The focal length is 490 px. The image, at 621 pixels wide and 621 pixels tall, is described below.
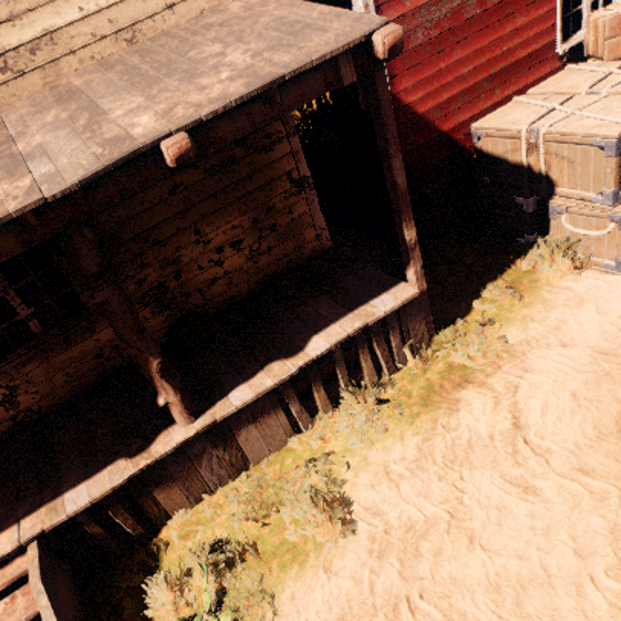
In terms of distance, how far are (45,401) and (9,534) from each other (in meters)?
1.89

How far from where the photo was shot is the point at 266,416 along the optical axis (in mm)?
5489

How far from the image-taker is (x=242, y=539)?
4900mm

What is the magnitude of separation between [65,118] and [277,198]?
9.95 ft

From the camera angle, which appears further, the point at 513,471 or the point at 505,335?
the point at 505,335

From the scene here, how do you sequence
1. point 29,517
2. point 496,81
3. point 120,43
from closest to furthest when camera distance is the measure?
1. point 29,517
2. point 120,43
3. point 496,81

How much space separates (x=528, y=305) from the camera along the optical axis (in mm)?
6626

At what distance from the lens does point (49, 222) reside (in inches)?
138

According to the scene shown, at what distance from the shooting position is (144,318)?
20.7 ft

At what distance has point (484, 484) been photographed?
4.73 m

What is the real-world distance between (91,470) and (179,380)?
1.41 m

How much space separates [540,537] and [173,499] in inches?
143

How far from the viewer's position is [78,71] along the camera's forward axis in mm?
5000

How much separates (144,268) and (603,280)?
19.0 ft

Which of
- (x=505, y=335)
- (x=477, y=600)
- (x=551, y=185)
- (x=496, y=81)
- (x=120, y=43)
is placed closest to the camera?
(x=477, y=600)

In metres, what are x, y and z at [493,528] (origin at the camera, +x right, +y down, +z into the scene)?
(1.59, 1.95, 4.37)

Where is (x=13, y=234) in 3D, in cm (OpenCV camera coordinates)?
(-217, -54, 341)

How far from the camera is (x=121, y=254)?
587 centimetres

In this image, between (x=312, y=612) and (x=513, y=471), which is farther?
(x=513, y=471)

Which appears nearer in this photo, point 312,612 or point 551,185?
point 312,612

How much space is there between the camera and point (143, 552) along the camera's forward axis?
5046 mm

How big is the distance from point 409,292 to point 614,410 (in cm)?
233

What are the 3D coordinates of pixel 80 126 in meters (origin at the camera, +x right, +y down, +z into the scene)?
(-1.90, -1.50, 3.97)
